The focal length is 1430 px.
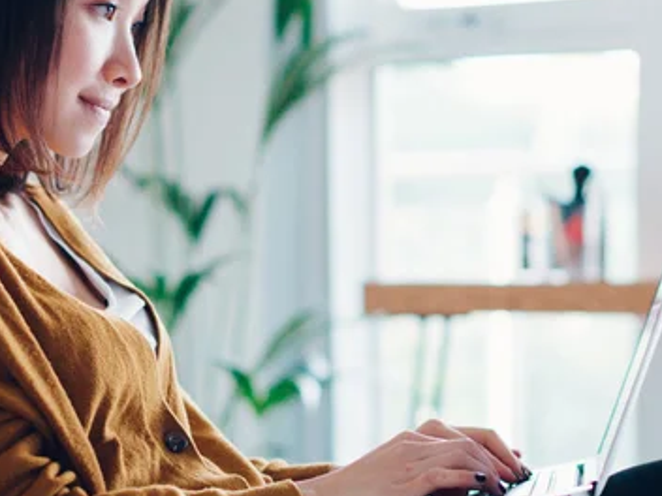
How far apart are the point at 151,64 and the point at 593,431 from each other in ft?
5.58

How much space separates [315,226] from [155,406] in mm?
1653

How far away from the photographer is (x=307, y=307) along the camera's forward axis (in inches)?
116

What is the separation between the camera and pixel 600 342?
2867 millimetres

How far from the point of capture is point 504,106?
2898mm

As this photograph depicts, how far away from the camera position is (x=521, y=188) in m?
2.90

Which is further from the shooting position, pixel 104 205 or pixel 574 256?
pixel 104 205

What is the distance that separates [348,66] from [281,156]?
0.24 meters

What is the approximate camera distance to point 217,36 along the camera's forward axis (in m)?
2.98

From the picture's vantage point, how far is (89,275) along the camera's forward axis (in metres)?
1.38

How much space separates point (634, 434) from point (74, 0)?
1.87 m

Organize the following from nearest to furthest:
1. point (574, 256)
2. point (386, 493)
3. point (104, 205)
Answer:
point (386, 493) → point (574, 256) → point (104, 205)

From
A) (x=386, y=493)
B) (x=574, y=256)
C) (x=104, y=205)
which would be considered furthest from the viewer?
(x=104, y=205)

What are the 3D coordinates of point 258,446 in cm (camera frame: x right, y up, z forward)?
(-15, -41, 296)

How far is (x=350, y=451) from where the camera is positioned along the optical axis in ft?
9.80

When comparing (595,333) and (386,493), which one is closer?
(386,493)

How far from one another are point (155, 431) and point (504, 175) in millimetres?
1736

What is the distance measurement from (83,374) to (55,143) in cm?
24

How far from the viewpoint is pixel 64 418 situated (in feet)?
3.67

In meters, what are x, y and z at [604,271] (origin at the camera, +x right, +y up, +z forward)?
(0.50, -0.04, 2.62)

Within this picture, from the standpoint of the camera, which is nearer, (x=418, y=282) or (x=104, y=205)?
(x=418, y=282)

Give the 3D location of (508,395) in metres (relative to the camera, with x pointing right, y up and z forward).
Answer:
(0.36, -0.30, 2.94)

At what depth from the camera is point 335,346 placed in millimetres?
2942
